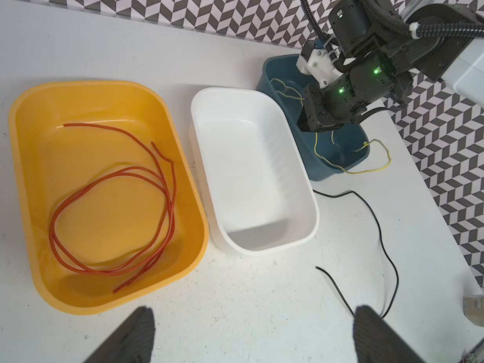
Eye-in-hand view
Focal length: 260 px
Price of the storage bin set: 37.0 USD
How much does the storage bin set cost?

The storage bin set costs 37.0 USD.

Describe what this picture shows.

A robot arm reaches into a dark teal bin holding a yellow cable, beside an empty white bin, a yellow-orange bin with a red cable, and a black cable lying on a white table.

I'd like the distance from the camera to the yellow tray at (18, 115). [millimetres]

291 millimeters.

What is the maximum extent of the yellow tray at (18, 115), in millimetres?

261 millimeters.

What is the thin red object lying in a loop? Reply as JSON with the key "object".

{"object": "cable"}

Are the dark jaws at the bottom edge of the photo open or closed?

The jaws are open, with a wide gap between them.

